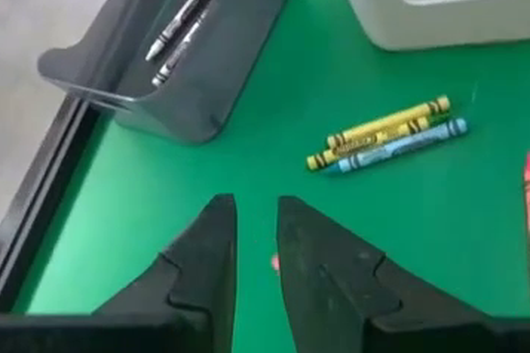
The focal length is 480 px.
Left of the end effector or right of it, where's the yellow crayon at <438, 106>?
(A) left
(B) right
B

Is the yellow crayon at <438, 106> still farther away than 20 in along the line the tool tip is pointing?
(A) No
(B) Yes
A

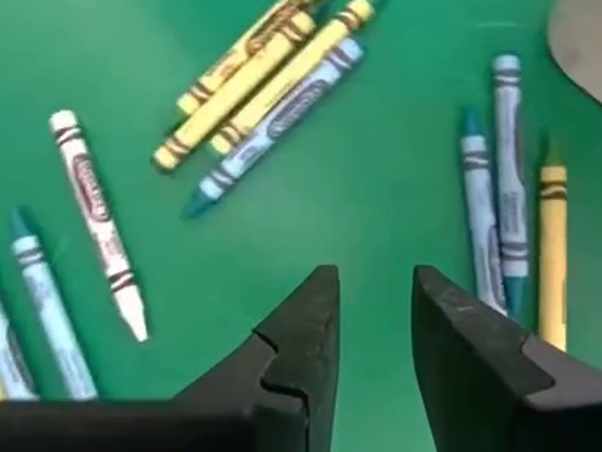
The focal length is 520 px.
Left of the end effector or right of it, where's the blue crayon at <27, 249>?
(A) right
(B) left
B

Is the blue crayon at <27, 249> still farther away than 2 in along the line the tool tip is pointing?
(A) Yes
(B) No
A

